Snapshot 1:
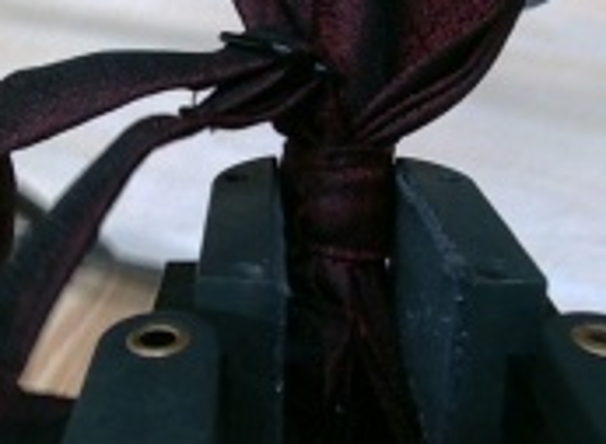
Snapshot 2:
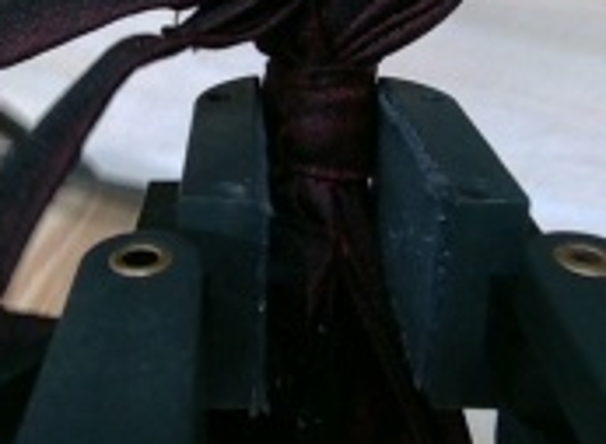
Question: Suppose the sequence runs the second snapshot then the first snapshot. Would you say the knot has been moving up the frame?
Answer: No.

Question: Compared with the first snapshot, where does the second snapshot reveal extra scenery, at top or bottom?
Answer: Bottom.

